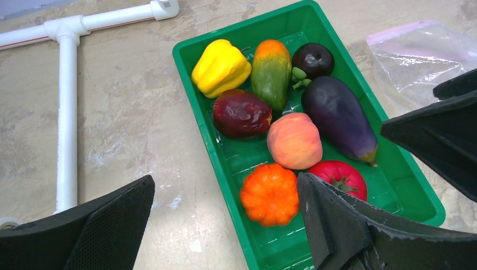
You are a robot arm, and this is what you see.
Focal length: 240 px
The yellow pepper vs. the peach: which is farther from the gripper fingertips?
the yellow pepper
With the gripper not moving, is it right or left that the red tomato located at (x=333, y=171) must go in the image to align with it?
left
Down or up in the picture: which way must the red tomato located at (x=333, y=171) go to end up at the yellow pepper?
up
